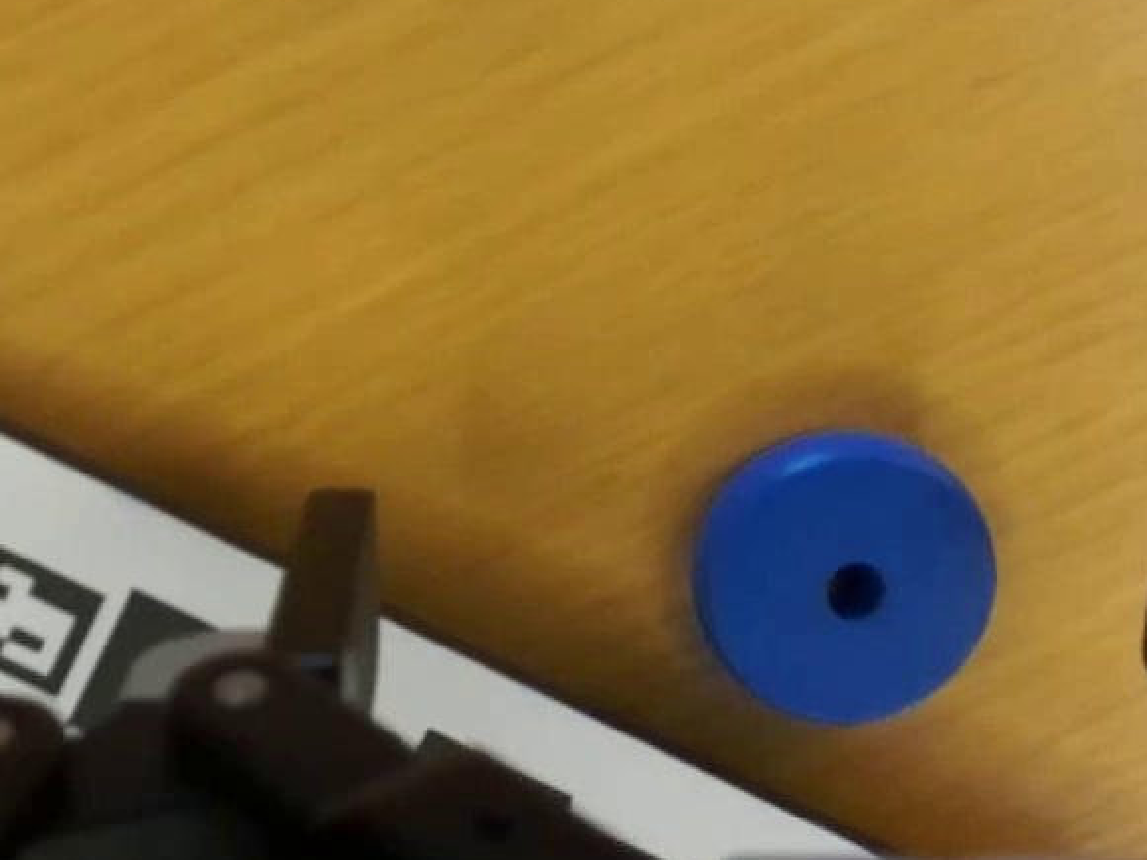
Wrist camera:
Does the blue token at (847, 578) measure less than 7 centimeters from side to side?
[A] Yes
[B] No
A
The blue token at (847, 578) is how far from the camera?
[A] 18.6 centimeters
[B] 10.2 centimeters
A
